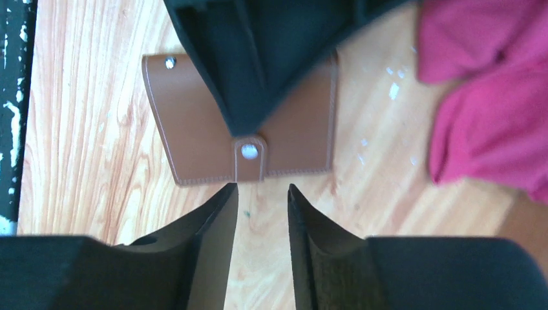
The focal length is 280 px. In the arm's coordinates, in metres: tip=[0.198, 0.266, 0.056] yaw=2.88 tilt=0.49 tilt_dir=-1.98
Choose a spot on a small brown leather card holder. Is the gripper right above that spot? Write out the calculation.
Small brown leather card holder: pixel (212, 156)
Going straight down, the gripper lands at: (258, 167)
Error right in the picture ~ -0.028 m
Error up in the picture ~ 0.008 m
Picture right, in the arm's axes = (cos(yaw), sin(yaw)) = (cos(2.88), sin(2.88)) = (-0.966, 0.259)
Picture up, in the arm's axes = (-sin(yaw), cos(yaw)) = (-0.259, -0.966)
Move = error right * picture right + error up * picture up = -0.028 * (-0.966, 0.259) + 0.008 * (-0.259, -0.966) = (0.025, -0.015) m
Goal = tip + move = (0.198, 0.266) + (0.025, -0.015) = (0.223, 0.251) m
Length of the move = sqrt(0.025**2 + (-0.015)**2) = 0.029 m
Lined up (within 0.02 m)? 0.029 >= 0.02, so no
